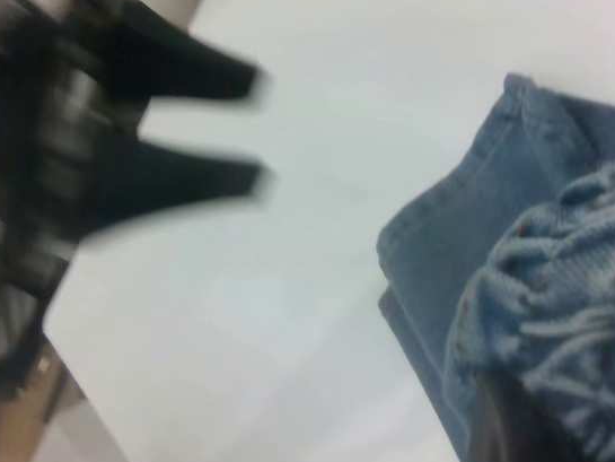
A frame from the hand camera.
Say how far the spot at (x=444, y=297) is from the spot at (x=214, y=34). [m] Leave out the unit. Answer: 0.571
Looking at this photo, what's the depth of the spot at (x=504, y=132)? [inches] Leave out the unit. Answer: 17.3
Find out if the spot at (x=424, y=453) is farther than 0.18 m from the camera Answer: Yes.
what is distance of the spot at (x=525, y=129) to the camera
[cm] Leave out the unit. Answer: 42.6
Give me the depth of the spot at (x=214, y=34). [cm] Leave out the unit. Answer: 87.5
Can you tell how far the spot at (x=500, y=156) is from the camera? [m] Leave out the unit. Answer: 0.437
